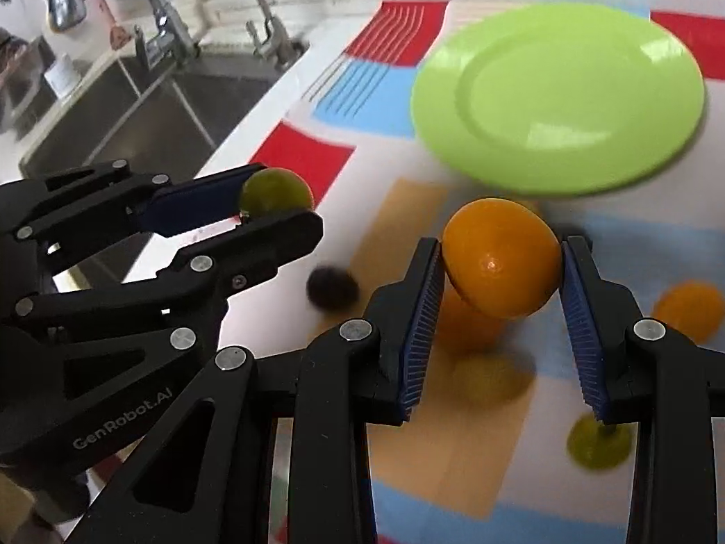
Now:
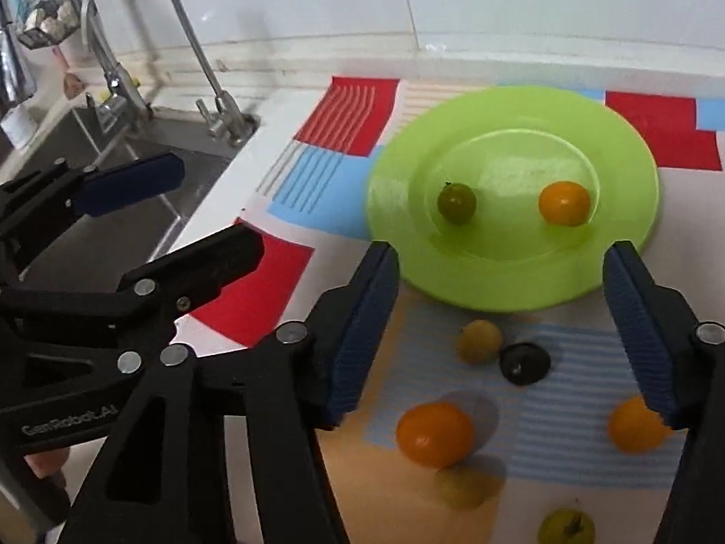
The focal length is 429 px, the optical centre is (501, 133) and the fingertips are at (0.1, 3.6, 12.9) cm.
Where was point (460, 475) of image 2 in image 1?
[487, 361]
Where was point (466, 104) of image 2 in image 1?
[513, 21]
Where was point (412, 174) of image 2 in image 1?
[458, 83]
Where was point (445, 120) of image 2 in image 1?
[492, 34]
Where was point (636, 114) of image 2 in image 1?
[682, 30]
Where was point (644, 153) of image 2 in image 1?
[688, 62]
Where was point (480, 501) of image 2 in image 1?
[508, 398]
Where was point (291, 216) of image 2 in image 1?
[334, 120]
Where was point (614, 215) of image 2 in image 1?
[659, 116]
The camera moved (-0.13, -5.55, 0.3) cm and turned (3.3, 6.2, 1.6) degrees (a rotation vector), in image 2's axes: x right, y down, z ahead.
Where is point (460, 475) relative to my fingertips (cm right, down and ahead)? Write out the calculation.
In image 1: (487, 361)
Lens distortion: too large to triangulate
Depth ≈ 15.8 cm
Right of the camera ≈ -2.0 cm
Down from the camera ≈ 16.6 cm
From the fingertips = (right, down, depth) - fingertips = (-2.0, 16.6, 15.8) - (0.1, 3.6, 12.9) = (-2.1, 13.0, 2.9) cm
Would closing now pinch that exact spot? no
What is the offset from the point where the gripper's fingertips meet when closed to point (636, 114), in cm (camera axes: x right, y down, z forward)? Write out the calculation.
In image 1: (682, 30)
Lens distortion: too large to triangulate
Depth ≈ 36.4 cm
Right of the camera ≈ 11.9 cm
Down from the camera ≈ -1.7 cm
From the fingertips = (right, down, depth) - fingertips = (11.9, -1.7, 36.4) - (0.1, 3.6, 12.9) = (11.8, -5.3, 23.5) cm
Would closing now pinch that exact spot? no
